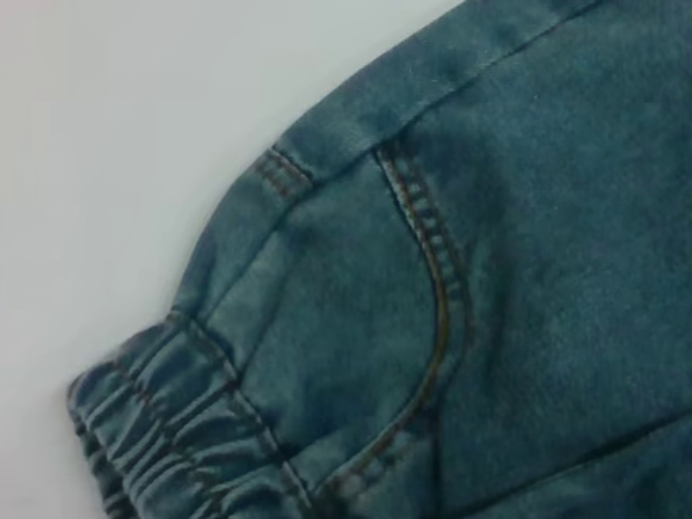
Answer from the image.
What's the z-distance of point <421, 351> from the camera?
0.286 metres
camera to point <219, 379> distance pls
0.283 metres
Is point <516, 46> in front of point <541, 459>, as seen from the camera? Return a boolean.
False
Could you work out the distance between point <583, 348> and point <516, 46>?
0.099 metres
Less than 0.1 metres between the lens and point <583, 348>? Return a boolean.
False
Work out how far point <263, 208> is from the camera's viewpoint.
0.300 metres
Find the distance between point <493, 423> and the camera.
0.276 metres
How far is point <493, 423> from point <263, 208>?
0.093 metres
